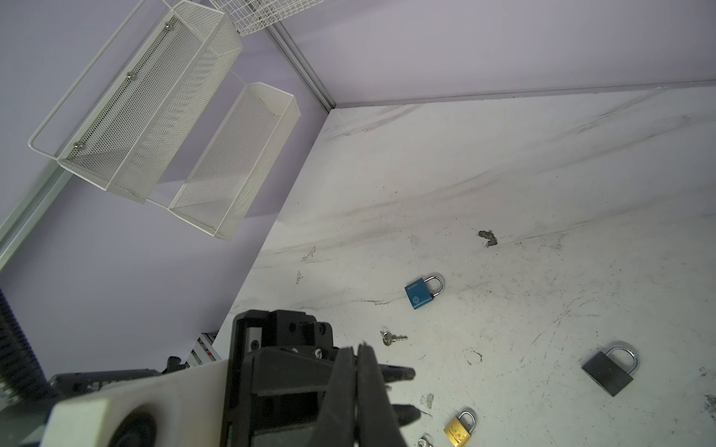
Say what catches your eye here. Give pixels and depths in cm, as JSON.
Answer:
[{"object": "brass padlock", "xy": [459, 427], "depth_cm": 32.3}, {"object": "black padlock", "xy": [610, 370], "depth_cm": 27.8}, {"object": "blue padlock", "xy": [420, 292], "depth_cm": 41.2}]

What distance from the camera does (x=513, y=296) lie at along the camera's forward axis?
35.9 cm

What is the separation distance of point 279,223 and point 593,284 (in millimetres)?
632

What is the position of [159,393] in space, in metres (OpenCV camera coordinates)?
(-0.076, 0.065, 0.097)

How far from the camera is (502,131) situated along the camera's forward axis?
470mm

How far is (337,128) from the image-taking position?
0.731 metres

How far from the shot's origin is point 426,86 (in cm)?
59.9

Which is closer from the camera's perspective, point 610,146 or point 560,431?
point 560,431

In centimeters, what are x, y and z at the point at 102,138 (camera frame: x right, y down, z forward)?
(-43.0, -12.5, 42.9)

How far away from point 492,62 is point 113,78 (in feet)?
2.236

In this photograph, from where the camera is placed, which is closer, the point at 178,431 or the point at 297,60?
the point at 178,431

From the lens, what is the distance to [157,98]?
46.6 centimetres

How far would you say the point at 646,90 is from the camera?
1.241 feet

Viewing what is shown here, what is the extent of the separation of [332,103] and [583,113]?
623 mm

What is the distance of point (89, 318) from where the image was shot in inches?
19.00

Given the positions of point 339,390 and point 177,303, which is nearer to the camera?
point 339,390

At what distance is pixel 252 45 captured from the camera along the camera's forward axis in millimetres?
615

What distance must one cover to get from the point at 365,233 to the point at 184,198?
397mm
